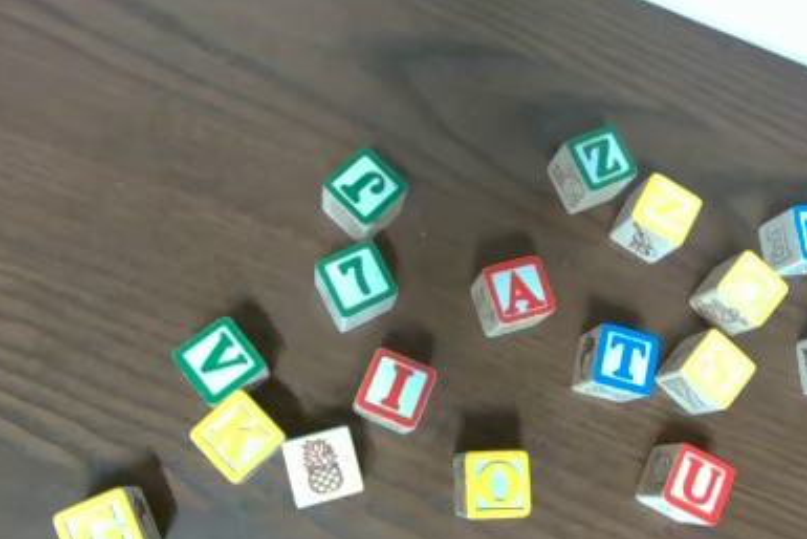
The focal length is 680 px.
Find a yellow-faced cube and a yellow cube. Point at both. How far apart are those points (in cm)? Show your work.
Yellow-faced cube: pixel (235, 435), depth ≈ 29.5 cm
Yellow cube: pixel (491, 472), depth ≈ 30.9 cm
Offset in the image plane ≈ 11.4 cm
Depth offset = 30.9 - 29.5 = 1.4 cm
Straight-line distance = √(offset in the image plane² + depth offset²) = √(11.4² + 1.4²) = 11.5 cm
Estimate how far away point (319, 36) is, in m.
0.367
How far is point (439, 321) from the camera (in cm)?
34.9
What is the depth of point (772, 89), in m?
0.404
